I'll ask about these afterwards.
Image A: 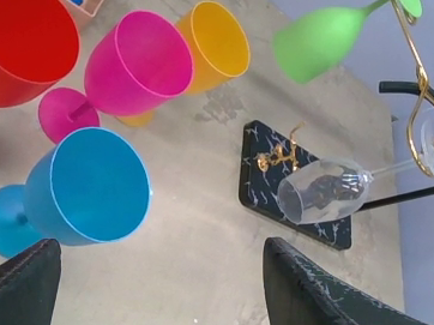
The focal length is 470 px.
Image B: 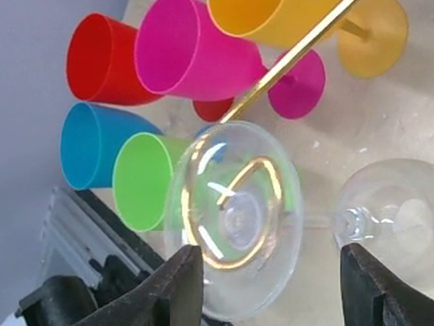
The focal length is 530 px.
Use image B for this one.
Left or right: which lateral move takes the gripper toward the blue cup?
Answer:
left
